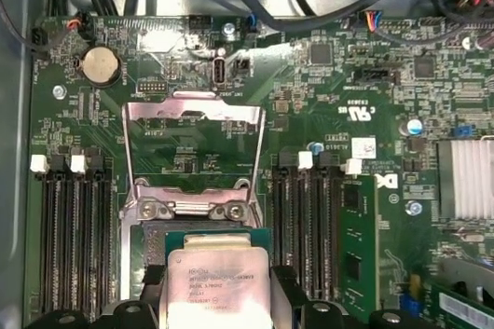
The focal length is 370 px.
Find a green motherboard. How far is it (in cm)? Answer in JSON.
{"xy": [360, 100], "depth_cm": 20.5}
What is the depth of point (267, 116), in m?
0.205
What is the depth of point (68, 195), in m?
0.198
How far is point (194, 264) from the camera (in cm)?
15.6
